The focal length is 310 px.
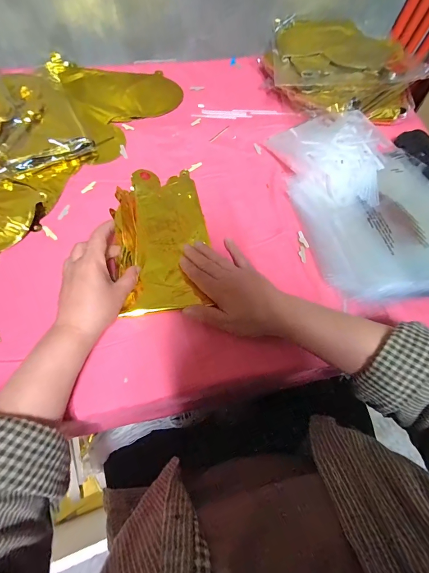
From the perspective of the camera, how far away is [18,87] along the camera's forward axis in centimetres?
49.3

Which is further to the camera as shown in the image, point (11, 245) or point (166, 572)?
point (11, 245)

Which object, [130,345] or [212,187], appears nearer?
[130,345]

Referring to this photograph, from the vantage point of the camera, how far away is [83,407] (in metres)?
0.317

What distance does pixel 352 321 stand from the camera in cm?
33.7

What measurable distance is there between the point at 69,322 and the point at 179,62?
1.800 feet

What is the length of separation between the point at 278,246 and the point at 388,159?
0.233 metres

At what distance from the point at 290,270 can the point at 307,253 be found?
0.117 feet

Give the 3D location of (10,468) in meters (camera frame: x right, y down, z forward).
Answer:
(-0.157, 0.139, 0.235)

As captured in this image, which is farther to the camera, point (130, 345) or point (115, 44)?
point (115, 44)

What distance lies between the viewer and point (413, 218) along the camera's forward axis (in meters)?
0.439

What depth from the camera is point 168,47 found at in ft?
1.852

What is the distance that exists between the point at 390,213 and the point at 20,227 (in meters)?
0.514

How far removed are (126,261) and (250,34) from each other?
0.508m

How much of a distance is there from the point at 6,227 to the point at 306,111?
503mm

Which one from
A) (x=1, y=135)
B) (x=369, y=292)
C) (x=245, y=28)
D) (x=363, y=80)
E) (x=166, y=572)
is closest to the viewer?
(x=166, y=572)

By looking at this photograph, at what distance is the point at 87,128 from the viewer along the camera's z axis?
490 millimetres

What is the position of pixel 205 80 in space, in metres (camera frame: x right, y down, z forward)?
(-0.016, -0.386, 0.572)

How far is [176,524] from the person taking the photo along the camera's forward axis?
23.0 centimetres

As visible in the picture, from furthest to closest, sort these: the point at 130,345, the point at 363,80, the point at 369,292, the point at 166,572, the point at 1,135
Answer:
the point at 363,80, the point at 1,135, the point at 369,292, the point at 130,345, the point at 166,572

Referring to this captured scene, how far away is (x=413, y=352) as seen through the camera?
292 mm

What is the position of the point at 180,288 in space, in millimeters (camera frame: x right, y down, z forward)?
(-44, 3, 392)

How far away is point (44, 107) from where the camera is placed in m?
0.486
